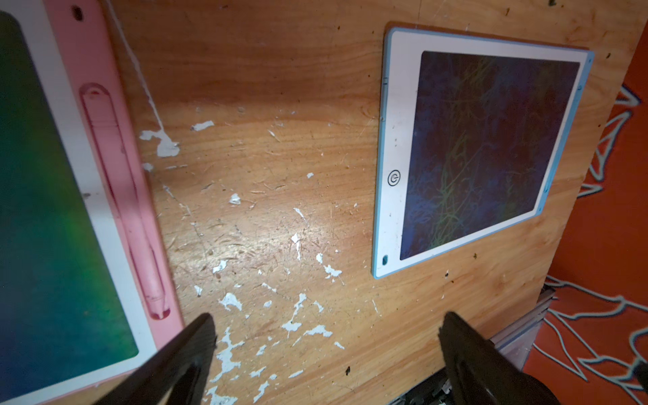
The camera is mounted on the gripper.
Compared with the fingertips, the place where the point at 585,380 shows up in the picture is lower.
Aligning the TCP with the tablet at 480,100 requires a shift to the right.
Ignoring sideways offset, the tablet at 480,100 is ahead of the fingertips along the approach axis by 15.1 centimetres.
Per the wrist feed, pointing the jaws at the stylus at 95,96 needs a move up.
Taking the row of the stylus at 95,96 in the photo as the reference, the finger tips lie below it.
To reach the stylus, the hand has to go left.
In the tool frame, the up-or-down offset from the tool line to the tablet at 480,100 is 6.9 centimetres up.
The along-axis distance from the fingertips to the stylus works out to 4.4 centimetres.
